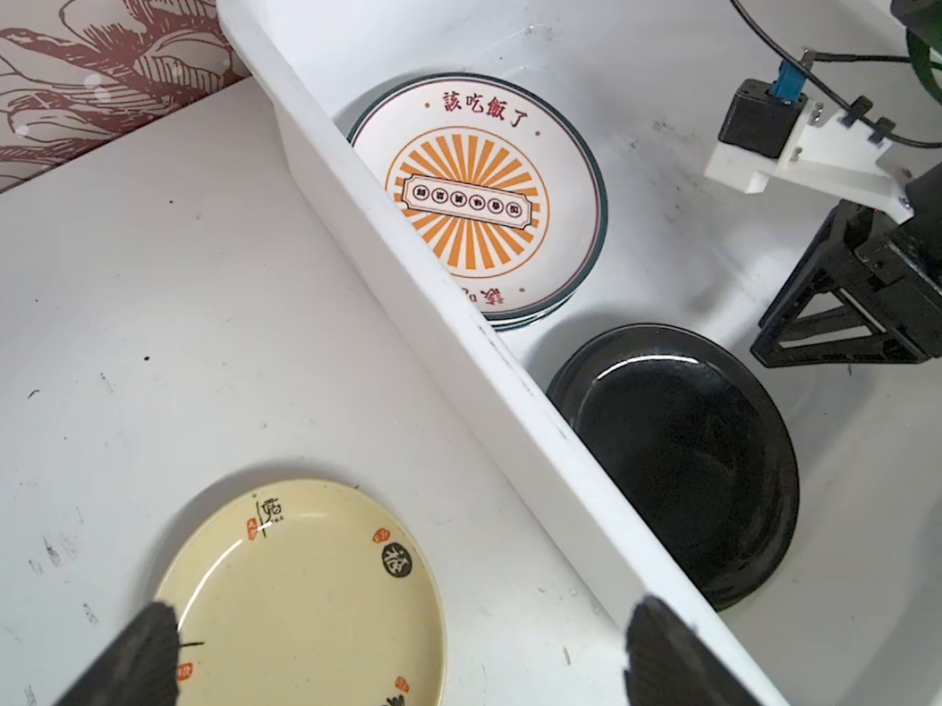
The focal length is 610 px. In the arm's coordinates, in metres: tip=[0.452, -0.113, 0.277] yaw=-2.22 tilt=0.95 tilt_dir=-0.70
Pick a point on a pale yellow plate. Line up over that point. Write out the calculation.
Pale yellow plate: pixel (301, 594)
Spot straight below the gripper: (354, 622)
Offset right in the picture ≈ -0.029 m
Offset up in the picture ≈ 0.012 m
Picture right, in the arm's axes = (cos(yaw), sin(yaw)) = (cos(-2.22), sin(-2.22)) = (-0.605, -0.797)
Picture up, in the arm's axes = (-sin(yaw), cos(yaw)) = (0.797, -0.605)
Move = offset right * picture right + offset up * picture up = -0.029 * (-0.605, -0.797) + 0.012 * (0.797, -0.605) = (0.027, 0.016) m
Goal = tip + move = (0.452, -0.113) + (0.027, 0.016) = (0.479, -0.097) m
Length of the move = sqrt(0.027^2 + 0.016^2) = 0.031 m
Lined up already (within 0.02 m)? 0.031 >= 0.02, so no
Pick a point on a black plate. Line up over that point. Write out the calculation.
Black plate: pixel (670, 412)
Spot straight below the gripper: (354, 622)
Offset right in the picture ≈ 0.192 m
Offset up in the picture ≈ 0.106 m
Picture right, in the arm's axes = (cos(yaw), sin(yaw)) = (cos(-2.22), sin(-2.22)) = (-0.605, -0.797)
Picture up, in the arm's axes = (-sin(yaw), cos(yaw)) = (0.797, -0.605)
Move = offset right * picture right + offset up * picture up = 0.192 * (-0.605, -0.797) + 0.106 * (0.797, -0.605) = (-0.032, -0.217) m
Goal = tip + move = (0.452, -0.113) + (-0.032, -0.217) = (0.420, -0.330) m
Length of the move = sqrt((-0.032)^2 + (-0.217)^2) = 0.219 m
Lined up already (within 0.02 m)? 0.219 >= 0.02, so no
